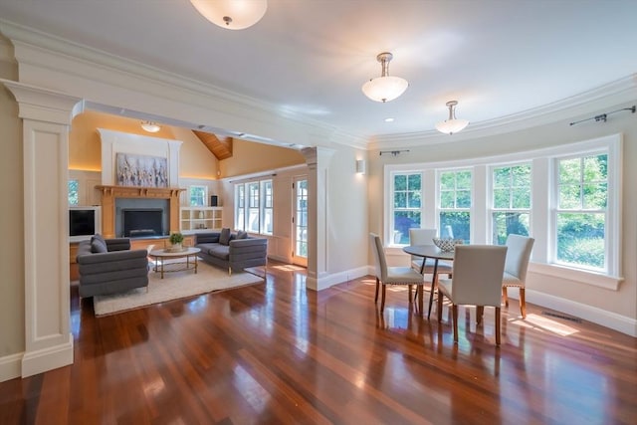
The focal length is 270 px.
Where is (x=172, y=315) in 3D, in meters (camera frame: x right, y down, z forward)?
(-1.77, 1.25, 3.30)

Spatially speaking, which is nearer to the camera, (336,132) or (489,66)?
(489,66)

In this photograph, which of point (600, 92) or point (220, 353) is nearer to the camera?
point (220, 353)

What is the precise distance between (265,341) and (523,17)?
10.9 feet

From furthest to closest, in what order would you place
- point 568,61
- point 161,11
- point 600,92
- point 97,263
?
point 97,263
point 600,92
point 568,61
point 161,11

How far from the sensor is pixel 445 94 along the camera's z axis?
10.2ft

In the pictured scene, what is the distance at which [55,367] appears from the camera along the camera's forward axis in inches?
86.3

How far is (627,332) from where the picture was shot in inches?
111

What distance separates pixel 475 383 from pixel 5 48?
4277 millimetres

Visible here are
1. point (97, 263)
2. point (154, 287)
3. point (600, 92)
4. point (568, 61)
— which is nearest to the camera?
point (568, 61)

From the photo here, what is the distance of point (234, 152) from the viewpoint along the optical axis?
8.55m

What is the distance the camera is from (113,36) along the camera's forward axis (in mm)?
2090

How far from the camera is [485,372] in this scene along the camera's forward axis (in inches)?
85.3

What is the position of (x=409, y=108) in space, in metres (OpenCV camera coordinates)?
(1.20, -1.36, 3.57)

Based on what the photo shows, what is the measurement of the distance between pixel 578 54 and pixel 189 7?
10.2 ft

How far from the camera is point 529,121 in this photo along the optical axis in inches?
146

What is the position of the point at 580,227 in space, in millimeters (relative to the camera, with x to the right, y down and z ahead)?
(3219, 183, 3334)

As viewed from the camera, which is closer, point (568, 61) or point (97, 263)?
point (568, 61)

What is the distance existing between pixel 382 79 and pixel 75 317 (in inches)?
169

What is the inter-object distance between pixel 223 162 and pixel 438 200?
7.17m

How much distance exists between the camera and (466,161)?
4332 mm

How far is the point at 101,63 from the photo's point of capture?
7.64ft

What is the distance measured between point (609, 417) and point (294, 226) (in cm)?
528
